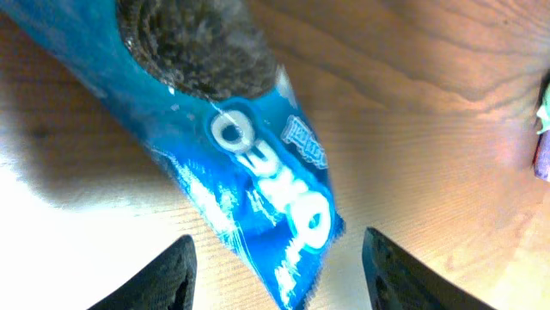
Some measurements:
Q1. What's the range from the camera to the surface at (128, 82)? A rough figure will do. Answer in a sentence.
A1. The image puts the surface at (128, 82) at a depth of 83 mm.

Q2. If you measured straight from the surface at (474, 128) to the surface at (128, 82) with a ruler, what would you get? A rough figure will do. Answer in a sentence.
A2. The segment joining the surface at (474, 128) and the surface at (128, 82) has a length of 288 mm.

Q3. What is the depth value of the surface at (101, 122)? A rough figure will do. Answer in a sentence.
A3. The distance between the lens and the surface at (101, 122) is 90 mm.

